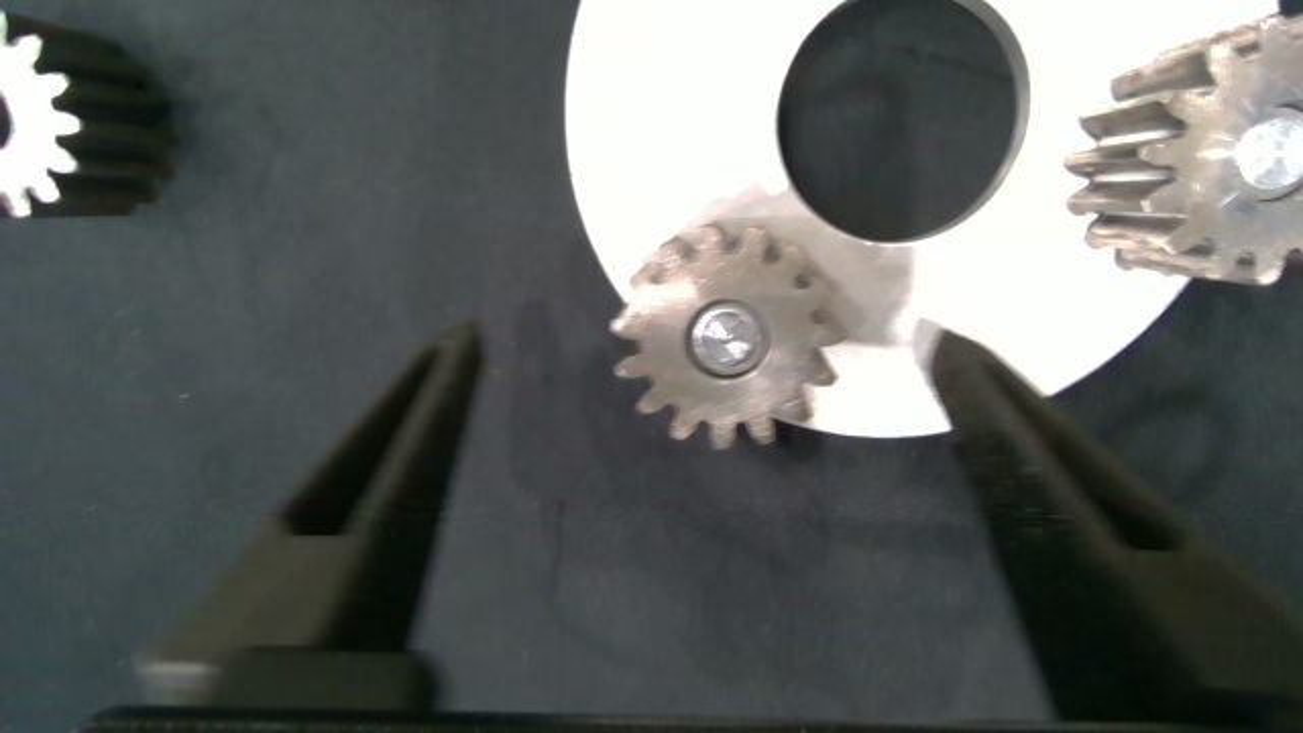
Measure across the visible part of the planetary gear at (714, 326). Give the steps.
Real size ≈ 3.7 cm
Edge pixels: (642, 271), (807, 397)
Apparent size = sqrt((807 - 642)^2 + (397 - 271)^2) = 208 px
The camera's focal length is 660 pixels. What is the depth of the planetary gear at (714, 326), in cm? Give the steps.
Depth = focal length * real size / apparent size = 660 * 3.7 / 208 = 11.7 cm
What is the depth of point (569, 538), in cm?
17.3
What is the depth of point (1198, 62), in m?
0.107
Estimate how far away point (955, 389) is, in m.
0.116
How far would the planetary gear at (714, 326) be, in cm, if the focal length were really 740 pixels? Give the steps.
Depth = focal length * real size / apparent size = 740 * 3.7 / 208 = 13.2 cm
